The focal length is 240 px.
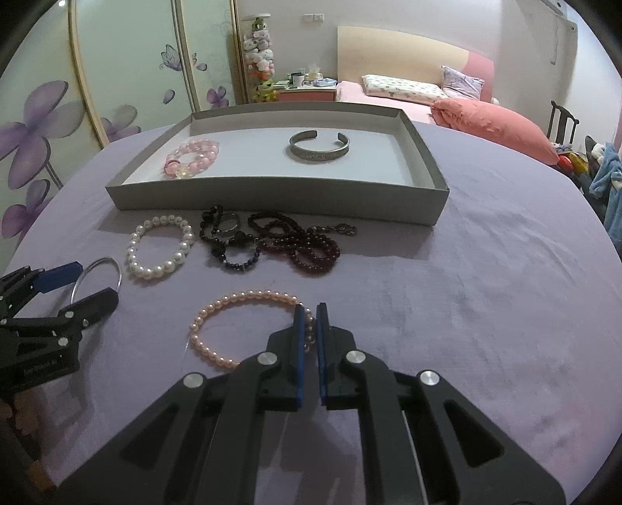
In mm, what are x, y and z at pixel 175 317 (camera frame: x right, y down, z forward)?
(-84, 40, 128)

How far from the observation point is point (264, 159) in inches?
9.42

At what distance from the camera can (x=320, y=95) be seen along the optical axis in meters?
1.558

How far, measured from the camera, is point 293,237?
15.9cm

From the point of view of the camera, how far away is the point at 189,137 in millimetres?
310

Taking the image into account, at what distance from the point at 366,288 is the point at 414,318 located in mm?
34

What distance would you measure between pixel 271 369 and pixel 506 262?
7.39 inches

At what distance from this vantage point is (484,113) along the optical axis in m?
0.765

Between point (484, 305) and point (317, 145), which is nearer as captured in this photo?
point (484, 305)

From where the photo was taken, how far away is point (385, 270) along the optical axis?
5.74 inches

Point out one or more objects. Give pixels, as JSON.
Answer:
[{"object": "pink pearl bracelet", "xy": [248, 295]}]

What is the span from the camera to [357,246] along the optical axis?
0.523 feet

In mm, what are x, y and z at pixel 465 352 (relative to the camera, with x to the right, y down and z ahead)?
(88, 57, 107)

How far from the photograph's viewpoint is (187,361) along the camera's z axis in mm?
111

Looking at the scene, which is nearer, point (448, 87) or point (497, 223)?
point (497, 223)

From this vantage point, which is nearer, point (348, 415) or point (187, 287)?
point (348, 415)

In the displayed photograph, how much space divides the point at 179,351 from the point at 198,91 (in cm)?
170.7
